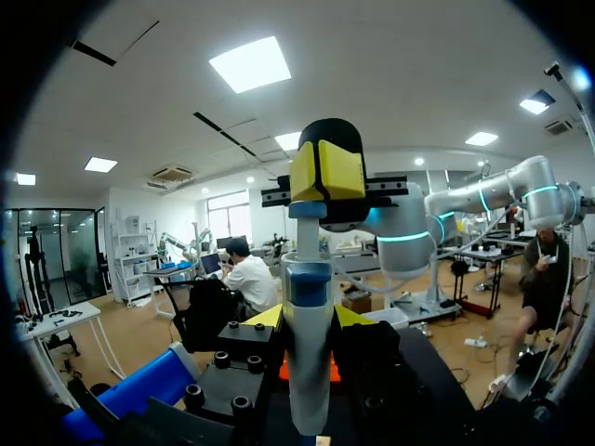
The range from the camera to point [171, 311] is 258.2 cm.
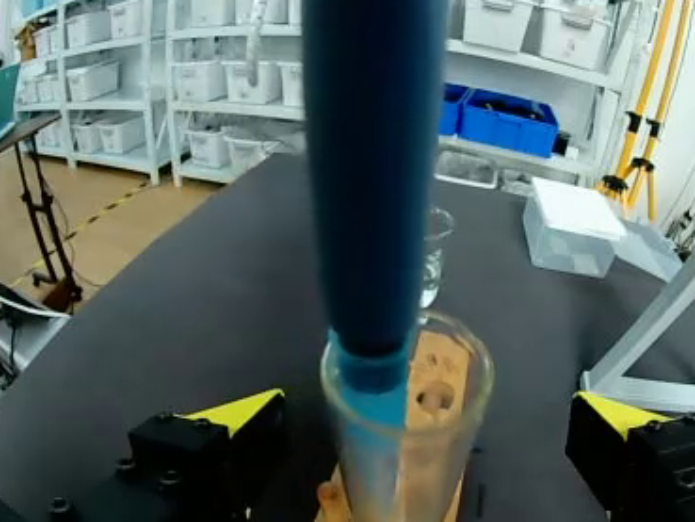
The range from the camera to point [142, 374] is 29.1 cm.
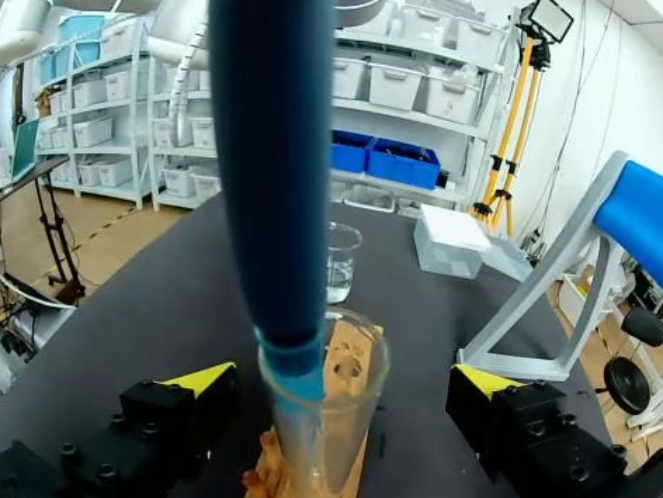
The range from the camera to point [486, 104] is 163.1 cm.
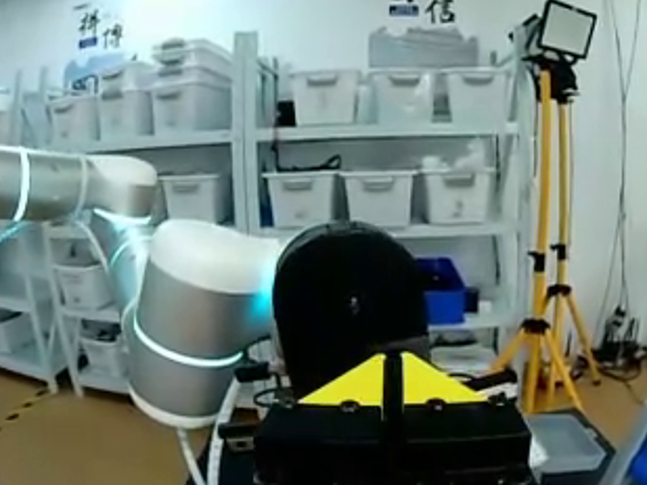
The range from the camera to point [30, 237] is 245.0 cm.
